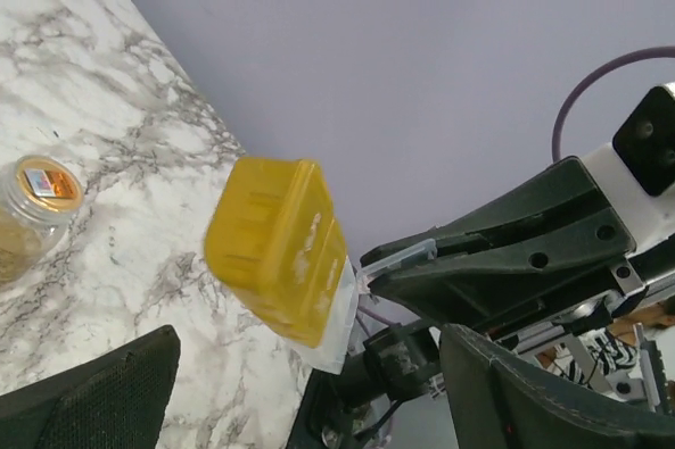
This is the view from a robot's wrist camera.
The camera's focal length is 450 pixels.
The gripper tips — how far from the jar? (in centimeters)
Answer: Around 20.5 cm
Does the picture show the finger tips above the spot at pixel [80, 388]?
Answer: Yes
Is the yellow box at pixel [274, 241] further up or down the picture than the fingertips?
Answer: Up
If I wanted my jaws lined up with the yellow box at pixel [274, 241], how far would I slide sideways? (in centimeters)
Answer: 0.6 cm to the left
